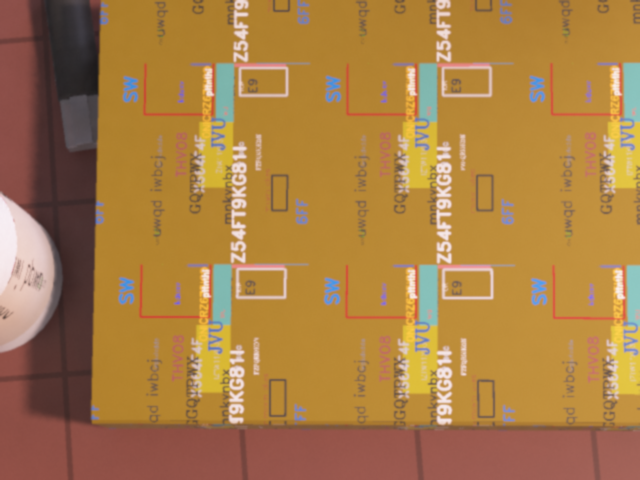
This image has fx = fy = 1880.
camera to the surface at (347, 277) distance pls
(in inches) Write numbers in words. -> twenty-one inches
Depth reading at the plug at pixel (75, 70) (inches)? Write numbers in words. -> twenty-two inches
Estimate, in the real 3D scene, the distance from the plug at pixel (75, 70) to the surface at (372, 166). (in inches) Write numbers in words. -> four inches
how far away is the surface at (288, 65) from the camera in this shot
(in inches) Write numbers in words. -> twenty-one inches
